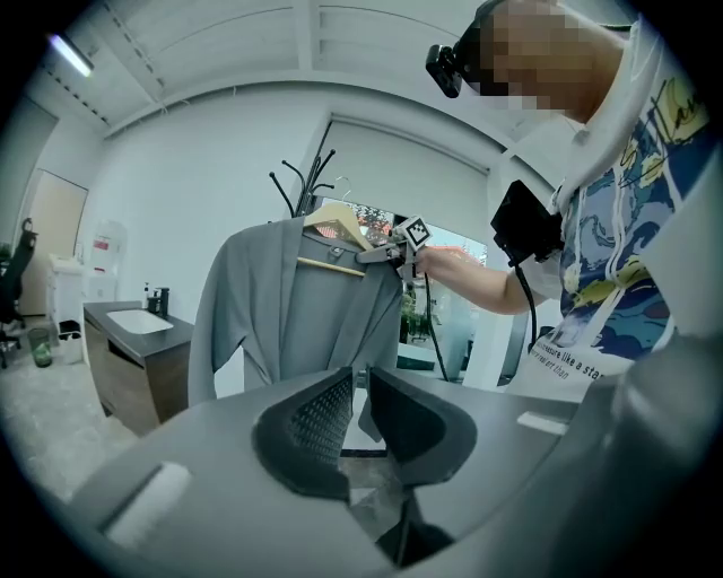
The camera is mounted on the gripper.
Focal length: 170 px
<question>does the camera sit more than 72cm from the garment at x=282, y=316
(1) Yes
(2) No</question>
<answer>(2) No</answer>
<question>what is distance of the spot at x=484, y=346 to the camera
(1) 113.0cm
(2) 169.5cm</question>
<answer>(1) 113.0cm</answer>
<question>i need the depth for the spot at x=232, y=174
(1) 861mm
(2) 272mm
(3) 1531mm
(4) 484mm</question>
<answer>(1) 861mm</answer>
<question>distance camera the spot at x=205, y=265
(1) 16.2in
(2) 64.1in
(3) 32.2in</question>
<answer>(3) 32.2in</answer>
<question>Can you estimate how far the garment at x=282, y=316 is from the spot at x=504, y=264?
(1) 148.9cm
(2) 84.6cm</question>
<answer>(1) 148.9cm</answer>
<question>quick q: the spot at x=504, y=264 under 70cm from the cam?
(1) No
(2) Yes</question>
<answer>(1) No</answer>
